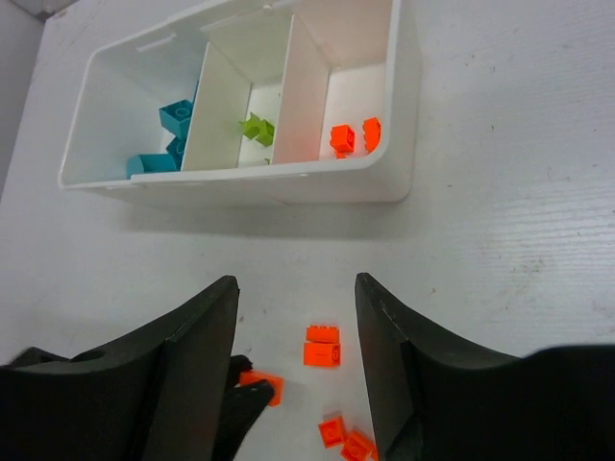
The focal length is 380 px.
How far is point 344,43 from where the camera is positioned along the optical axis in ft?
0.97

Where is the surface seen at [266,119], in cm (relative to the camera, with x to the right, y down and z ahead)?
(-3.9, -10.5, 35.1)

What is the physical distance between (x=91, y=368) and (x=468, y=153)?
0.26 m

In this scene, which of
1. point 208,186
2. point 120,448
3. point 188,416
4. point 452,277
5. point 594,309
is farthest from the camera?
point 208,186

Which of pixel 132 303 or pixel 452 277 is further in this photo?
pixel 132 303

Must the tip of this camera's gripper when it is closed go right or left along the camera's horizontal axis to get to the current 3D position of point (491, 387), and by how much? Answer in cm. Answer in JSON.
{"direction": "right", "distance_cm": 2.6}

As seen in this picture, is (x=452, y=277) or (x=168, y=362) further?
(x=452, y=277)

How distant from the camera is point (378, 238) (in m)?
0.28

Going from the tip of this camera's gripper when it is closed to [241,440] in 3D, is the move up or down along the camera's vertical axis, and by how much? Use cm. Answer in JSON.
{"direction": "down", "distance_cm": 9.5}

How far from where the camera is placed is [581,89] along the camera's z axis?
0.23m

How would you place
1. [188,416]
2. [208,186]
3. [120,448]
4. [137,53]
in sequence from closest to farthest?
[120,448] → [188,416] → [208,186] → [137,53]

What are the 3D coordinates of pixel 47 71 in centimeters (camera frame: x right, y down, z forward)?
(-44.4, -27.4, 63.6)

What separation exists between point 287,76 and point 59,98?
20.06 inches

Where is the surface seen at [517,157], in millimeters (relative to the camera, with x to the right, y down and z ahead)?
(134, -49, 243)

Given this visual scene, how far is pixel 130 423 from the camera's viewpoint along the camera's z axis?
0.06 m

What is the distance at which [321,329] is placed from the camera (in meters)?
0.28

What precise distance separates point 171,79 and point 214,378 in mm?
357

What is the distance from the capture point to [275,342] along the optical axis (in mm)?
302

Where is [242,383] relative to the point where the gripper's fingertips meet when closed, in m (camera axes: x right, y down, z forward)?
(-0.036, 0.075, 0.087)

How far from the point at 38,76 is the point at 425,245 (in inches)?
28.69

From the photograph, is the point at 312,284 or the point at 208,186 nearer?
the point at 208,186

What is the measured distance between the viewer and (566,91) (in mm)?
237

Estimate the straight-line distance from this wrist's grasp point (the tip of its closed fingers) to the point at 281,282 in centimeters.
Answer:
16.5

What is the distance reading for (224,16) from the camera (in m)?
0.29

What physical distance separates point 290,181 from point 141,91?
268 millimetres

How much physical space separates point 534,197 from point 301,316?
181mm

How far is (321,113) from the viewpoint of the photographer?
312 millimetres
